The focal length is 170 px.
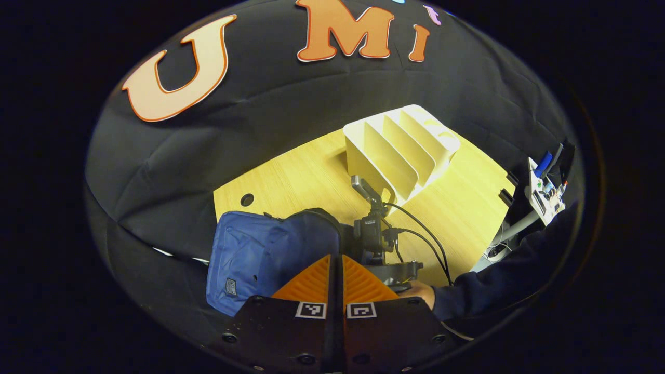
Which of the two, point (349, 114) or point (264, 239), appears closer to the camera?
point (264, 239)

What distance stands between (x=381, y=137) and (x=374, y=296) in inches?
17.51

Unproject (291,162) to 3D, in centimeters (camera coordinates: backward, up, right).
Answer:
(-63.2, 13.1, -15.9)

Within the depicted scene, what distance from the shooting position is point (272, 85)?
35.4cm

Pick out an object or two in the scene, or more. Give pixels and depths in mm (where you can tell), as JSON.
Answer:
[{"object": "white bookshelf", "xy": [400, 150]}, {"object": "blue schoolbag", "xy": [260, 257], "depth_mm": 337}, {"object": "wooden table", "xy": [301, 182], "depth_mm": 574}, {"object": "dark sleeve", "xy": [509, 275]}]

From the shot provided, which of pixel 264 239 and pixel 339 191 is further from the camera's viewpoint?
pixel 339 191

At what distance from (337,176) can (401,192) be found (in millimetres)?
224

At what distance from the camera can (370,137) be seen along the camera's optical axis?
18.75 inches

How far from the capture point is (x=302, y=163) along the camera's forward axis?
62.2 cm

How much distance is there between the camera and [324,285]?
9.3 centimetres

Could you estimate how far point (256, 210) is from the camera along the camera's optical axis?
526 millimetres

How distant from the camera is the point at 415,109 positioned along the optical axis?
0.499 m

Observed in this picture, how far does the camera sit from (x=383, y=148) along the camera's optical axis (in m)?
0.453

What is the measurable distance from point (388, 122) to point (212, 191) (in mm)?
753

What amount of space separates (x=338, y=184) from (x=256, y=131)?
1.135ft

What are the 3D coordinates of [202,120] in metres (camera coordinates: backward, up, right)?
(-0.316, 0.227, -0.362)

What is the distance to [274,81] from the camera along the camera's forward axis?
13.45 inches

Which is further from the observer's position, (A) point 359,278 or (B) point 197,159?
(B) point 197,159
